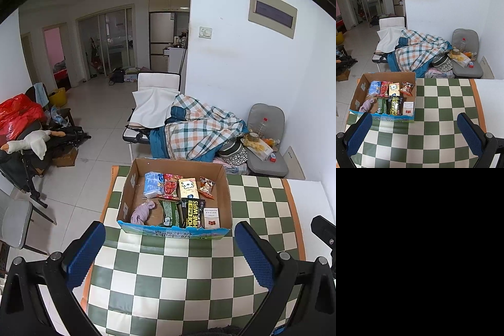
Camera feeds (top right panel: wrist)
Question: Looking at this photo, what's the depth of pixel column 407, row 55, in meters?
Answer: 1.083 m

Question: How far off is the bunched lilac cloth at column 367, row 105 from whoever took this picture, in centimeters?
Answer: 49.6 cm

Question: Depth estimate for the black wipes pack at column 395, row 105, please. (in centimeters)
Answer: 50.3 cm

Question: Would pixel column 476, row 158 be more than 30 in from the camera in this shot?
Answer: Nope

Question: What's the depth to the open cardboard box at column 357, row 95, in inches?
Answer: 19.7 in

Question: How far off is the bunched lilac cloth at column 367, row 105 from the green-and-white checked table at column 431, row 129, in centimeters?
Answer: 36.2 cm

